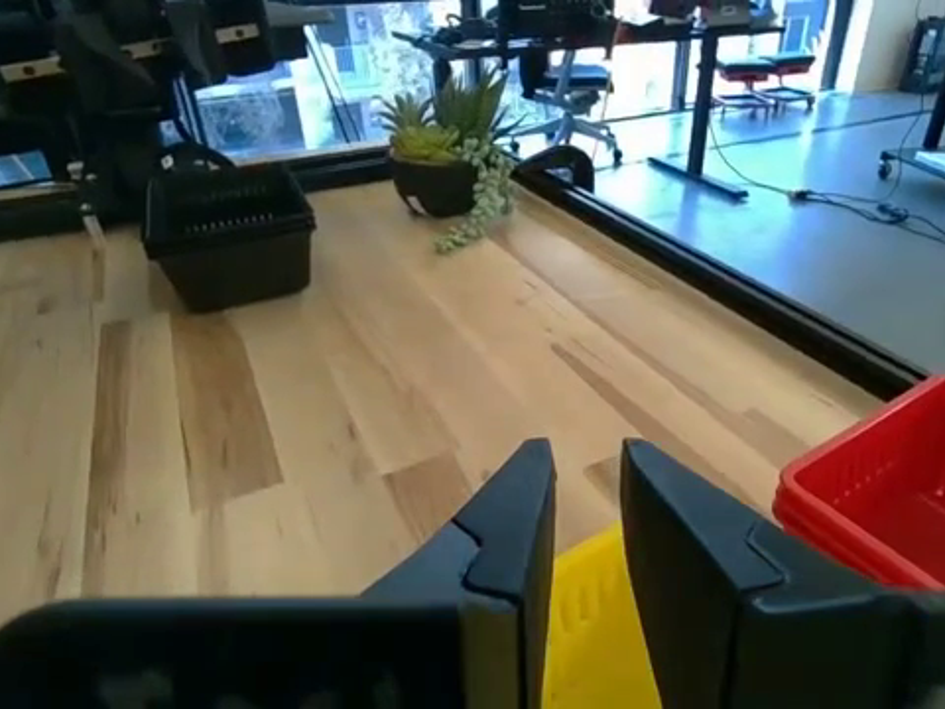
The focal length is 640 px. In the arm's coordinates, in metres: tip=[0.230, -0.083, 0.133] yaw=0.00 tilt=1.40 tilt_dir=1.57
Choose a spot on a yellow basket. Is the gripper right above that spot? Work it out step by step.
Yellow basket: pixel (619, 680)
Where the gripper would land: below the image
Offset right in the image ~ 0.018 m
Offset up in the image ~ 0.050 m
Image right, in the arm's axes = (cos(yaw), sin(yaw)) = (cos(0.00), sin(0.00)) = (1.000, 0.000)
Image up, in the arm's axes = (-sin(yaw), cos(yaw)) = (0.000, 1.000)
Move = offset right * image right + offset up * image up = 0.018 * (1.000, 0.000) + 0.050 * (0.000, 1.000) = (0.018, 0.050) m
Goal = tip + move = (0.230, -0.083) + (0.018, 0.050) = (0.248, -0.033) m
Distance to move = sqrt(0.018**2 + 0.050**2) = 0.053 m
Lined up (within 0.02 m)? 0.053 >= 0.02, so no
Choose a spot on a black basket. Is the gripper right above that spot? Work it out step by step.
Black basket: pixel (233, 233)
Where the gripper would land: below the image
Offset right in the image ~ -0.215 m
Offset up in the image ~ 0.335 m
Image right, in the arm's axes = (cos(yaw), sin(yaw)) = (cos(0.00), sin(0.00)) = (1.000, 0.000)
Image up, in the arm's axes = (-sin(yaw), cos(yaw)) = (0.000, 1.000)
Move = offset right * image right + offset up * image up = -0.215 * (1.000, 0.000) + 0.335 * (0.000, 1.000) = (-0.215, 0.335) m
Goal = tip + move = (0.230, -0.083) + (-0.215, 0.335) = (0.015, 0.252) m
Distance to move = sqrt((-0.215)**2 + 0.335**2) = 0.398 m
Lined up (within 0.02 m)? 0.398 >= 0.02, so no
